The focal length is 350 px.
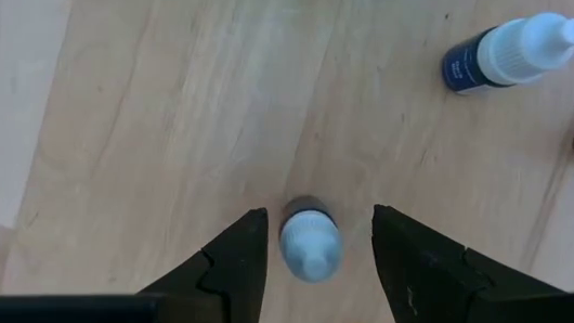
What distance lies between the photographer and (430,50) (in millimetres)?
131

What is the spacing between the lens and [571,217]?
0.448 ft

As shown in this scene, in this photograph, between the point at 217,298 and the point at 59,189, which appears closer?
the point at 217,298

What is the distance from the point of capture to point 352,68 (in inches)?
5.15

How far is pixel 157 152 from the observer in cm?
13.2

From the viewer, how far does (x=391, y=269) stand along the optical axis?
89 mm

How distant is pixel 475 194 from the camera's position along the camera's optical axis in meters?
0.14

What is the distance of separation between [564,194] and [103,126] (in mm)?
179

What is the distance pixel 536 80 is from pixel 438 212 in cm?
6.3

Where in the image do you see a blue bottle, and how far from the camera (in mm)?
[508, 53], 94 mm

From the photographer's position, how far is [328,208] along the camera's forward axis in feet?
0.44

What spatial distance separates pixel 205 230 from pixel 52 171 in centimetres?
6.2

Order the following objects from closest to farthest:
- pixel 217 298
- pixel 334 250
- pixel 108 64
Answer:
pixel 217 298, pixel 334 250, pixel 108 64

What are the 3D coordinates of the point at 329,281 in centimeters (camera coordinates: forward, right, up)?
(13.6, 1.6, -4.6)

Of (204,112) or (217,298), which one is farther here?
(204,112)

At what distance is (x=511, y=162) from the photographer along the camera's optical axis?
0.441 ft

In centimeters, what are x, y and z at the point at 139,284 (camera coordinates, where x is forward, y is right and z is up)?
(13.5, -5.7, -4.7)

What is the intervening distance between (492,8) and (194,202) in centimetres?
13.4
